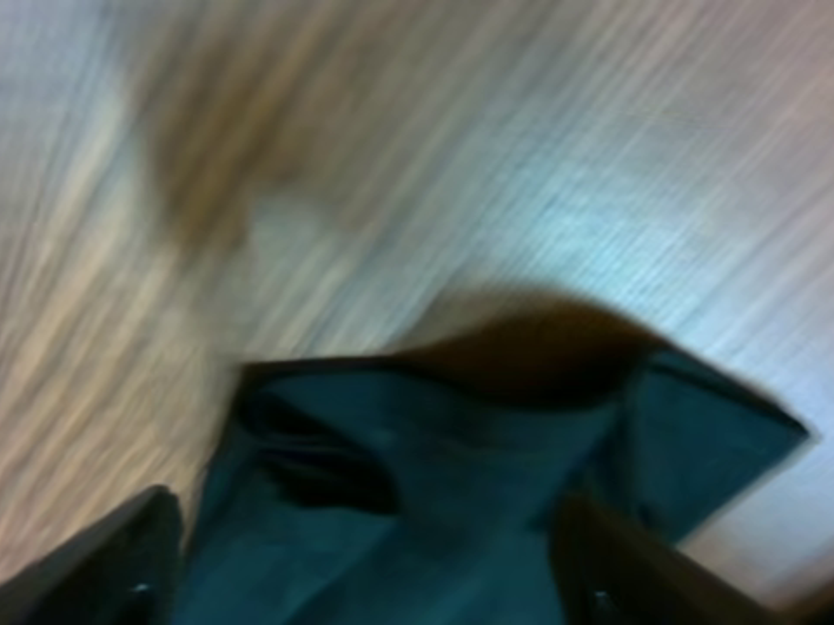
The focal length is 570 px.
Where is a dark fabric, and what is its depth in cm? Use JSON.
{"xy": [388, 483], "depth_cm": 18.3}
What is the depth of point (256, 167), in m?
0.139
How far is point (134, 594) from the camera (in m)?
0.083
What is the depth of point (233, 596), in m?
0.205
